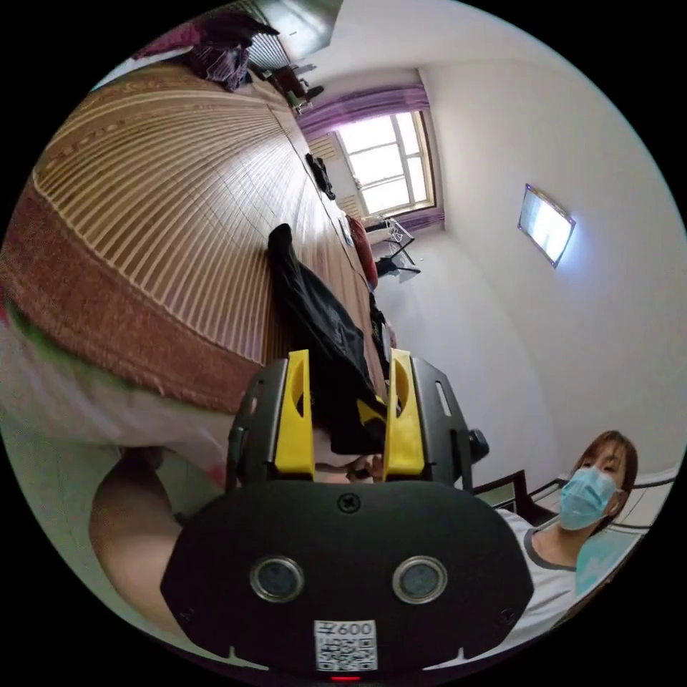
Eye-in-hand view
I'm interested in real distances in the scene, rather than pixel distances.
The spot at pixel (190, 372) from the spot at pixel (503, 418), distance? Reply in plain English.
Just about 23.6 feet.
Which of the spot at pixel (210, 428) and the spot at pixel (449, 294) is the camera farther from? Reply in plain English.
The spot at pixel (449, 294).
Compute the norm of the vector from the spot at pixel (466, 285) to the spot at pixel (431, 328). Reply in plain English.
About 7.3 feet.
